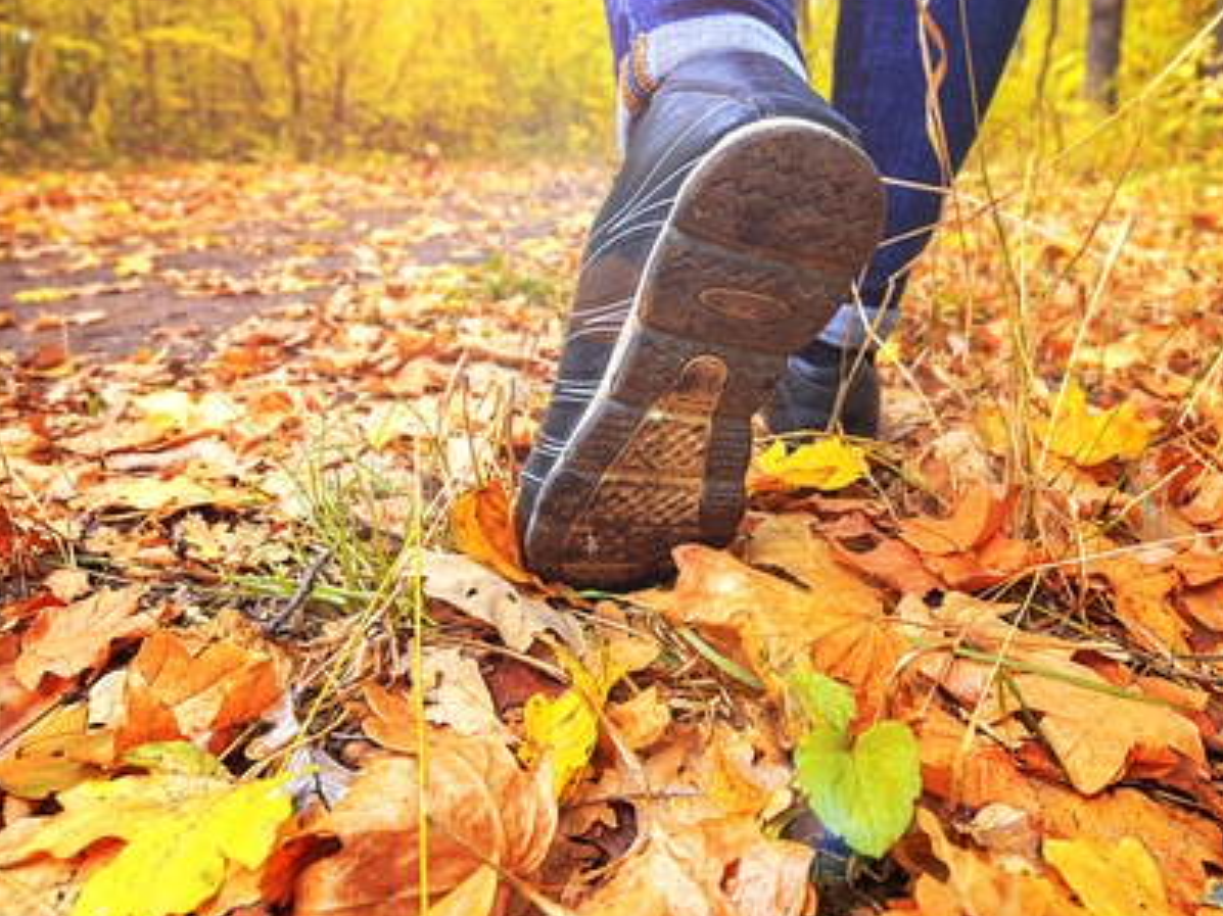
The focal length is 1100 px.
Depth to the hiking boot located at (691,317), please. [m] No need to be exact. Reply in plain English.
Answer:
Seen from the camera, the hiking boot located at (691,317) lies at a depth of 0.51 metres.
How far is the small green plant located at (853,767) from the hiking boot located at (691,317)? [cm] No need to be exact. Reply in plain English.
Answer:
The segment joining the small green plant located at (853,767) and the hiking boot located at (691,317) has a length of 22 centimetres.
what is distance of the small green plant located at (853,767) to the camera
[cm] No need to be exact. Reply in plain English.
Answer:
In camera coordinates, the small green plant located at (853,767) has a depth of 39 centimetres.
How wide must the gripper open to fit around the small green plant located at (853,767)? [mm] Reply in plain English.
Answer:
The small green plant located at (853,767) is roughly 41 millimetres across.
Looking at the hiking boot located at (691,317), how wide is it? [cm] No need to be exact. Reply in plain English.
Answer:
A gripper closing on the hiking boot located at (691,317) needs an opening of about 10 centimetres.
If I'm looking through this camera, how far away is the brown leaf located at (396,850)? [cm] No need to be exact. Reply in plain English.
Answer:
In camera coordinates, the brown leaf located at (396,850) has a depth of 39 centimetres.
